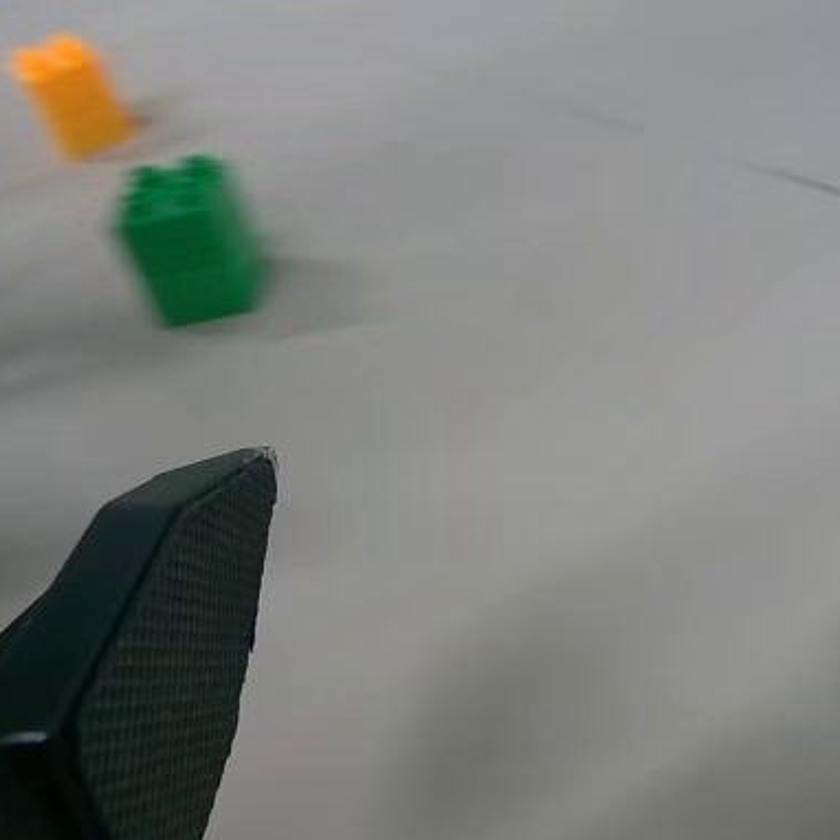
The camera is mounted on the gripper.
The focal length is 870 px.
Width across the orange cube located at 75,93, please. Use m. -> 0.034 metres
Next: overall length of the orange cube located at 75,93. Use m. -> 0.049 metres
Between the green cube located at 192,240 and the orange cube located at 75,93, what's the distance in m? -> 0.159 metres
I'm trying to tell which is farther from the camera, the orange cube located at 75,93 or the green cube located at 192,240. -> the orange cube
